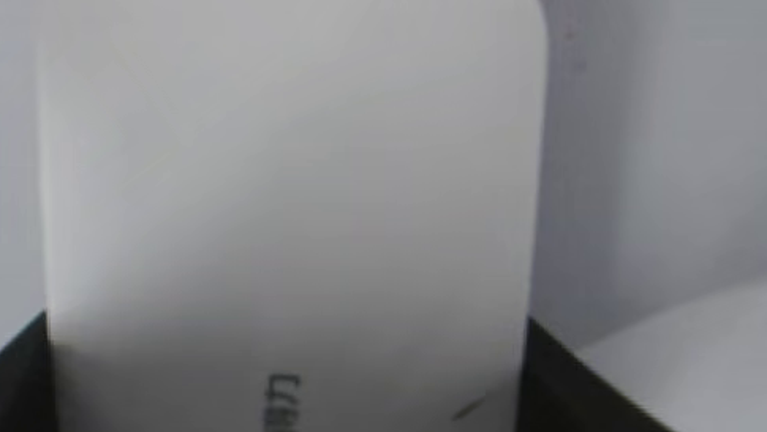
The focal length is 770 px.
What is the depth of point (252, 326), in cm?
9.7
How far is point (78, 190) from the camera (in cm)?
9.5
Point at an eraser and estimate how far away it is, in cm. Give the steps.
Location: (283, 204)
Endpoints: (46, 257), (532, 257)
Size in the image = 532 - 46 = 486 px
Real size ≈ 6.0 cm
Distance = focal length × real size / size in the image = 770 × 6.0 / 486 = 9.5 cm
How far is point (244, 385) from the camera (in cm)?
9.9
